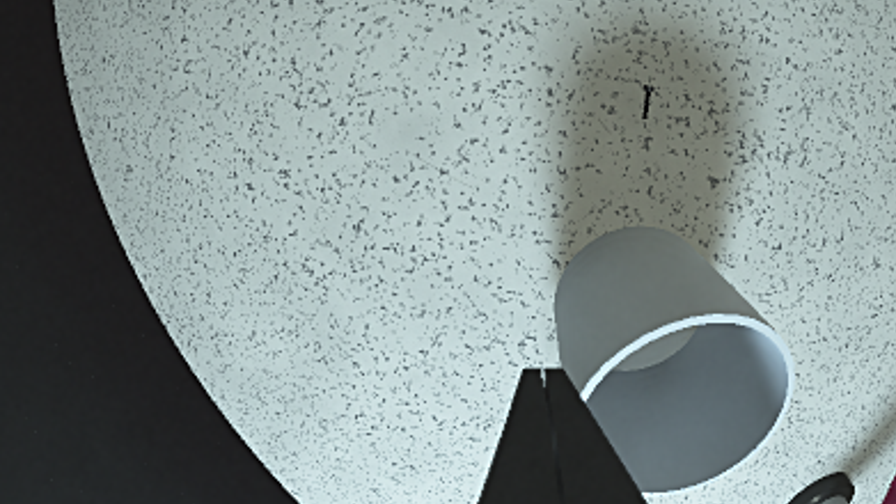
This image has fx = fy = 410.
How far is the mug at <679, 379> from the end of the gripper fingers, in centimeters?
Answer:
Estimated at 14.1 centimeters.
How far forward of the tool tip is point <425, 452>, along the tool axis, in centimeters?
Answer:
Roughly 12.7 centimeters.
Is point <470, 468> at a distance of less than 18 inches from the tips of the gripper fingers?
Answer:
yes
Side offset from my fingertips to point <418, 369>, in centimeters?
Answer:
Just about 6.4 centimeters left.
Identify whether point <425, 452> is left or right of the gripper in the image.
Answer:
Left, that's it.
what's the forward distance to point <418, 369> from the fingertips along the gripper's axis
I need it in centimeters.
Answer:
It's 12.2 centimeters.
